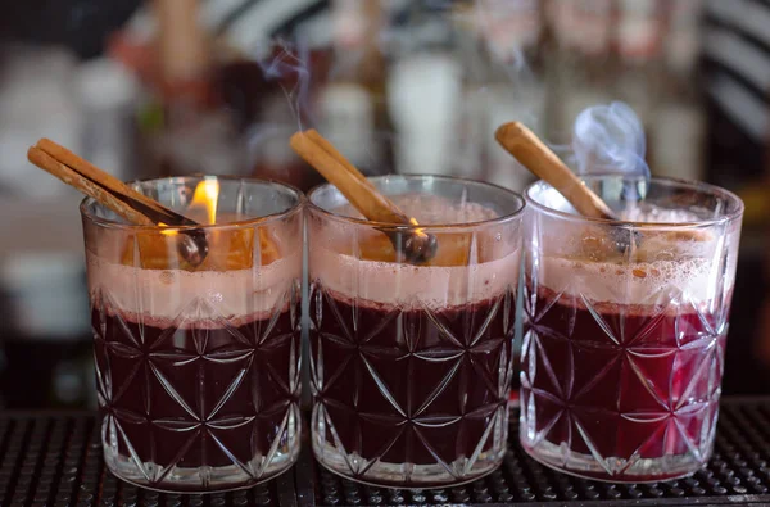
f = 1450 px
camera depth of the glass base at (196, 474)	21.8 in
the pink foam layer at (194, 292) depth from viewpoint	20.9 in
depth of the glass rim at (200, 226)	20.6 in
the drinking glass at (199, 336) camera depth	21.2 in
